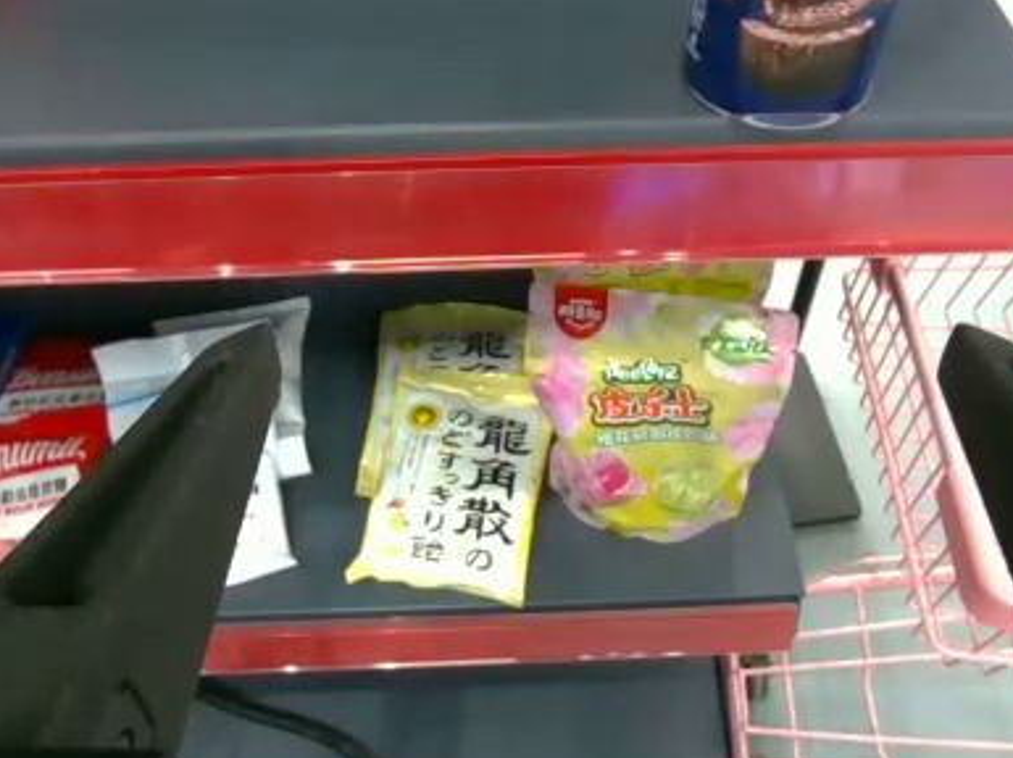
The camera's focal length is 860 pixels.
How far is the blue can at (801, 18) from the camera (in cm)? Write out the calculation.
Physical size ≈ 6.1 cm
Edge pixels: (690, 18), (890, 18)
Size in pixels = 890 - 690 = 200 px
Distance from the camera = focal length × physical size / size in pixels = 860 × 6.1 / 200 = 26.2 cm
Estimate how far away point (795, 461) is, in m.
1.22
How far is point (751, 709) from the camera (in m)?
0.99
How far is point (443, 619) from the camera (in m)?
0.63
